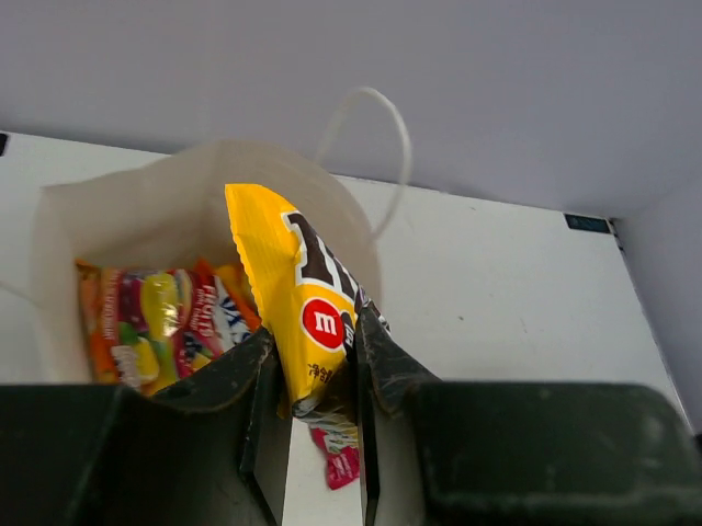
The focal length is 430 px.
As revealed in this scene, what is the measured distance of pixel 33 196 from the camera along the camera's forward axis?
492 mm

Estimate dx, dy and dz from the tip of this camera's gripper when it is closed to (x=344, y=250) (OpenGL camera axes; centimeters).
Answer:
(0.7, 2.9, -15.9)

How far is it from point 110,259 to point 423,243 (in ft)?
1.444

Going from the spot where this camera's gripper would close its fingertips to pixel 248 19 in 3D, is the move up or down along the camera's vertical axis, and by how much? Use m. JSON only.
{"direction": "up", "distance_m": 0.260}

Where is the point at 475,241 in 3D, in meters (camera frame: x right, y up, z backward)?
(0.214, 0.041, -0.693)

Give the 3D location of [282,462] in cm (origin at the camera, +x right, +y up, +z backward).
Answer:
(-1.6, -5.3, -11.6)

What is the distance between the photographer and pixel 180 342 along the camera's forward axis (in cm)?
31.8

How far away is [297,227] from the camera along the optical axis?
0.121 metres

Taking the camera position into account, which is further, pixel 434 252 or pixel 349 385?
pixel 434 252

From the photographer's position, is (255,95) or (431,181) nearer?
(255,95)

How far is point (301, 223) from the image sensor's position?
123 millimetres

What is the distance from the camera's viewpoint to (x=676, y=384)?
739mm

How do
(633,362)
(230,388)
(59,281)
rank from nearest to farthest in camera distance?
(230,388) < (59,281) < (633,362)

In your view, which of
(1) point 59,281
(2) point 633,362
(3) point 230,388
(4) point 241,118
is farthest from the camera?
(2) point 633,362

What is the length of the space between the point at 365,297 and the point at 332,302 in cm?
3.1

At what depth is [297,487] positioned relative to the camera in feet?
1.510

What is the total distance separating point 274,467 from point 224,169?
27.5 cm

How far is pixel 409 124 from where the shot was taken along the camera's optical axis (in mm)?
572

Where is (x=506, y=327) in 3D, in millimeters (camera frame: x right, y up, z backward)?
(245, -90, -643)

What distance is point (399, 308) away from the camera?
1.951 feet

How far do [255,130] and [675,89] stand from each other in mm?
542

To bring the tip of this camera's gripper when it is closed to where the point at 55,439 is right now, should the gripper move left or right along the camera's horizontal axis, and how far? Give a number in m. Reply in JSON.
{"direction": "left", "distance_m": 0.016}

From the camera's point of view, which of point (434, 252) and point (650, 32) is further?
point (434, 252)

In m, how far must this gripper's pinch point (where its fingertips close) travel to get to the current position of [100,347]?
0.210

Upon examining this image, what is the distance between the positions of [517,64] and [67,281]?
0.499 m

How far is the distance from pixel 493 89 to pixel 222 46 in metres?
0.320

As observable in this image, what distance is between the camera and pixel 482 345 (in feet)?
2.016
